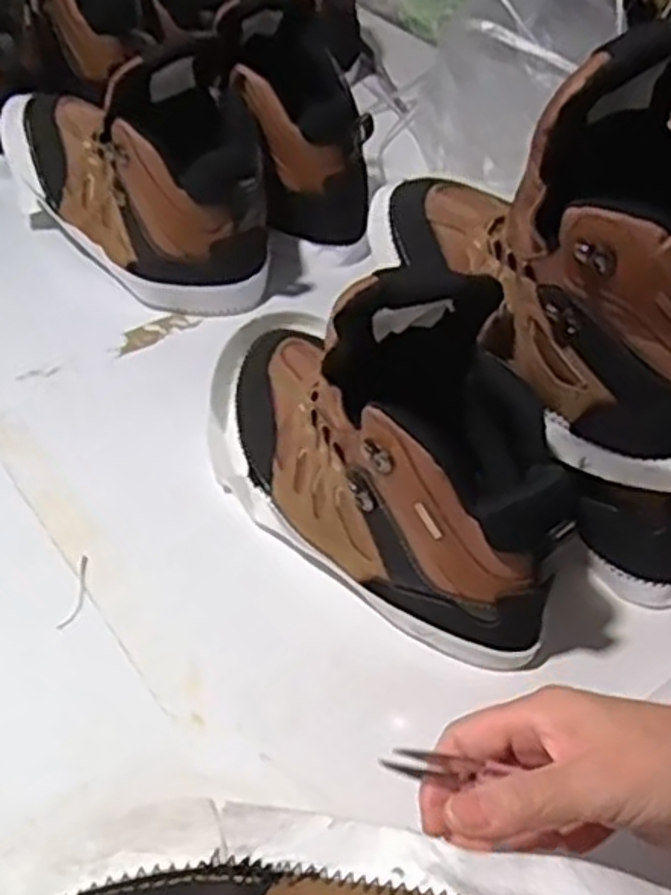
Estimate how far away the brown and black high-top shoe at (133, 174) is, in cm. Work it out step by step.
Edges: (137, 57), (221, 316)
Physical size parallel to the image plane ≈ 21.9 cm
Apparent size = √((221 − 137)² + (316 − 57)²) = 272 px
Focal length ≈ 860 px
Depth = focal length × physical size / apparent size = 860 × 21.9 / 272 = 69.2 cm
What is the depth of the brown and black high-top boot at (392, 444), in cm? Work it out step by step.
Edges: (479, 275), (479, 667)
Physical size parallel to the image plane ≈ 22.1 cm
Apparent size = 667 − 275 = 392 px
Depth = focal length × physical size / apparent size = 860 × 22.1 / 392 = 48.5 cm
